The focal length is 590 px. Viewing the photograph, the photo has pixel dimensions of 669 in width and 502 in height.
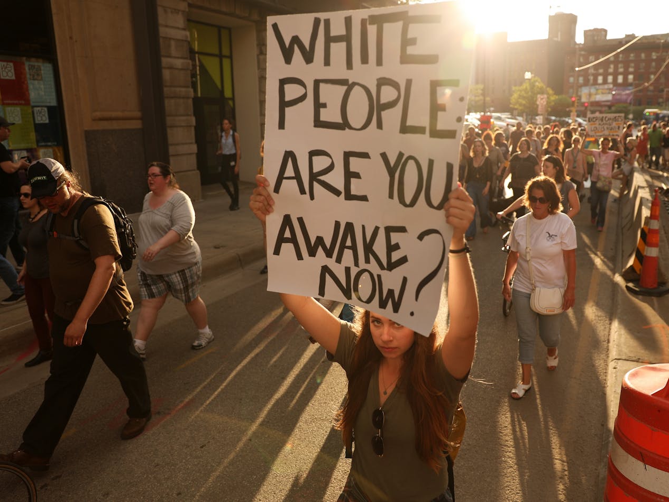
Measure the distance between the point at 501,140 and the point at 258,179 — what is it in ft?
48.5

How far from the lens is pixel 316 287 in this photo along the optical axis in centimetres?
237

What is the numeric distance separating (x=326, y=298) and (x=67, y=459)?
298cm

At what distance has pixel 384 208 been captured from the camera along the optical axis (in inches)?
85.6

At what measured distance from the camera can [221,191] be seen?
16.6 meters

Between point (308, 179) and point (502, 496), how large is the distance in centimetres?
262

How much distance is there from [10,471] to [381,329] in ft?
7.98

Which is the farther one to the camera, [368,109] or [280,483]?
[280,483]

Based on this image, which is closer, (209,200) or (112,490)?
(112,490)

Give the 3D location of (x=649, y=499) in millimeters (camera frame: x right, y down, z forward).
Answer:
(1478, 1167, 2789)

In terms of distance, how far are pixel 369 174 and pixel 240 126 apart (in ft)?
54.9

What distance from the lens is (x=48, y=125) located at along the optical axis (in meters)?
11.4

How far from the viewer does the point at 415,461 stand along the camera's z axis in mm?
2250

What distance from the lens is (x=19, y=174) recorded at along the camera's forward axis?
10.6 m

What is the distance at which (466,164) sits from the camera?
36.9 feet

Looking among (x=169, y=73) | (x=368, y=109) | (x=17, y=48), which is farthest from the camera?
(x=169, y=73)

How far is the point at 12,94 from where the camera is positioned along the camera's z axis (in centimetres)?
1070

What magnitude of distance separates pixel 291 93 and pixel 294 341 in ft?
14.1

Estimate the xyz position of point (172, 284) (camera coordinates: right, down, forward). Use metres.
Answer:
(-1.60, 0.33, 5.86)

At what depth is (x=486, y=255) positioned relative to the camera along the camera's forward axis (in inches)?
396

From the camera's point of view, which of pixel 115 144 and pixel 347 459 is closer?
pixel 347 459

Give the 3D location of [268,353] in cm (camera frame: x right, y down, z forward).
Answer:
(-66, 103, 600)

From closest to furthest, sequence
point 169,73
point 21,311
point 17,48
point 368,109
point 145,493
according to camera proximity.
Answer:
point 368,109 → point 145,493 → point 21,311 → point 17,48 → point 169,73
